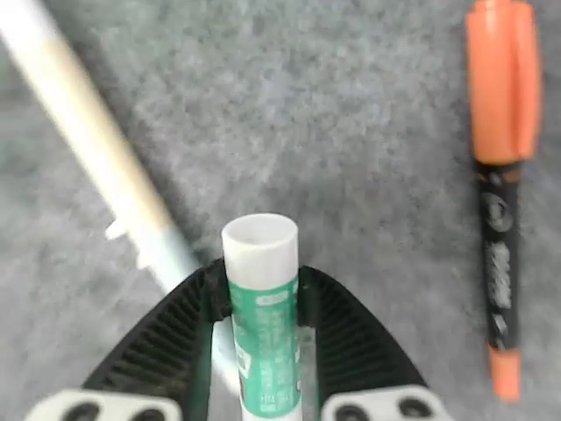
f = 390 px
**What's the z-distance of the point at <545, 137> from the camera, in cm?**
12.0 cm.

**For this image, determine the depth of the point at <149, 239>. In cm, please.**
12.4 cm.

**Please determine whether the point at <67, 294> is closer to the camera than the point at <503, 50>.**
No.

**how far away is the point at <149, 239> from the point at <545, 137>
In cm, please.**
12.5 cm.

**Could you work out the distance between the point at <189, 68> and the point at <127, 319>, in cm?**
9.2 cm.

**Compare the point at <357, 360> with the point at <127, 319>: which one is closer to the camera?**
The point at <357, 360>.

**Depth of the point at <189, 68> from the viewer, in cm?**
11.0 cm.

**Determine the distance from the point at <503, 50> to the point at <357, 360>. In cm, please.**
8.6 cm.

